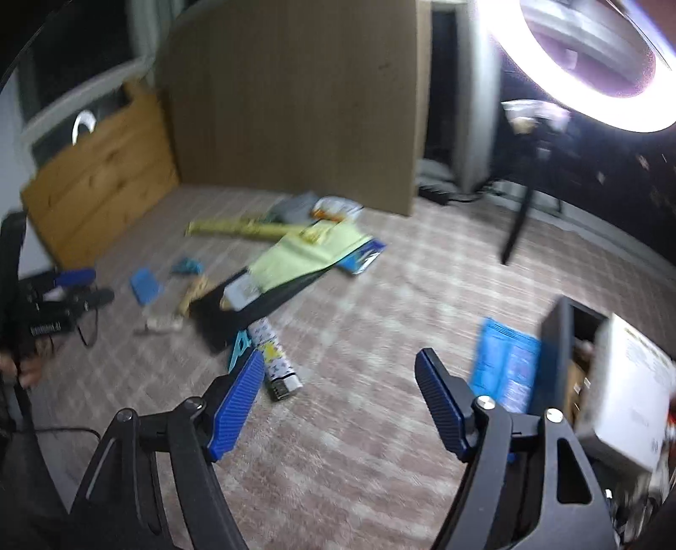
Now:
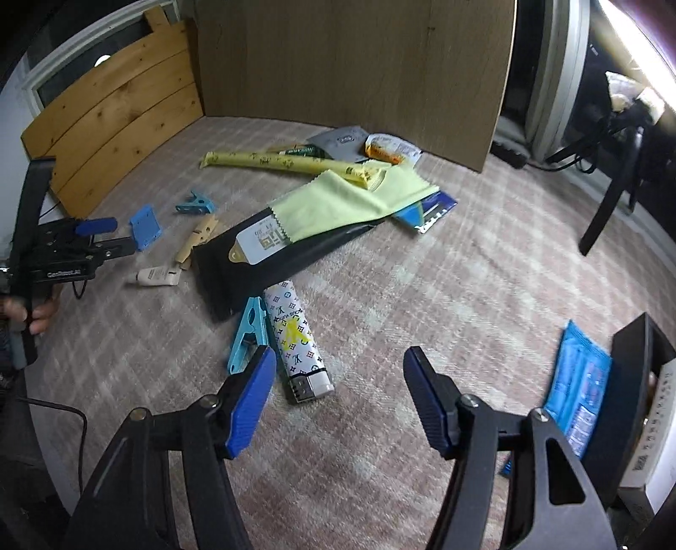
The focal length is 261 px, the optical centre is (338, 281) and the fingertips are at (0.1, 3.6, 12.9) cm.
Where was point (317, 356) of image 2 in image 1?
[289, 365]
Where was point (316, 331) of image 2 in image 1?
[287, 350]
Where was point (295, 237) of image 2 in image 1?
[266, 288]
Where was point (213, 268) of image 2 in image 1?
[208, 314]
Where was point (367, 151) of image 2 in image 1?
[316, 214]
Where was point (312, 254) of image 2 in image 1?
[280, 298]
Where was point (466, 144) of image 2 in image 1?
[393, 196]
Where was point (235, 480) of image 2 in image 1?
[238, 465]
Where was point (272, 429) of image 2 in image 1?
[262, 421]
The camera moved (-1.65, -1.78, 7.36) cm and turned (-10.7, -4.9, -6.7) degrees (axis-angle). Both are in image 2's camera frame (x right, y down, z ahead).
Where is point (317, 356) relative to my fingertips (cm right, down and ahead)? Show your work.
Match in image 1: (289, 365)
Lens distortion: small
Corrected for the turn = (289, 365) rotated by (10.7, 4.9, 6.7) degrees = (307, 308)
Parallax in y = 308 - 356 = -48 px
Pixels from centre = 308 - 281 = 27 px
Depth = (focal length * move down - pixels from centre * move ahead) / parallax = (261 * (-1.78) - 27 * 7.36) / (-48) = (-464.58 - 198.72) / (-48) = -663.3 / (-48) = 13.8 cm
Right of the camera = (x - centre x) * depth / focal length = (317 - 338) * 13.8 / 261 = -1.1 cm
Down from the camera = (y - centre y) * depth / focal length = (356 - 281) * 13.8 / 261 = 4.0 cm
From the fingertips = (right, down, depth) - fingertips = (-1.1, 4.0, 13.8) - (0.1, 3.6, 12.9) = (-1.2, 0.4, 0.9) cm
Between the fingers? maybe
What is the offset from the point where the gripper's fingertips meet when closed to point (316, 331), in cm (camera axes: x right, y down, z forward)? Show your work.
Match in image 1: (287, 350)
Lens distortion: too large to triangulate
Depth by eye: about 16.6 cm
Right of the camera = (x - centre x) * depth / focal length = (316 - 338) * 16.6 / 261 = -1.4 cm
Down from the camera = (y - centre y) * depth / focal length = (331 - 281) * 16.6 / 261 = 3.2 cm
From the fingertips = (right, down, depth) - fingertips = (-1.4, 3.2, 16.6) - (0.1, 3.6, 12.9) = (-1.5, -0.4, 3.7) cm
Between the fingers? no
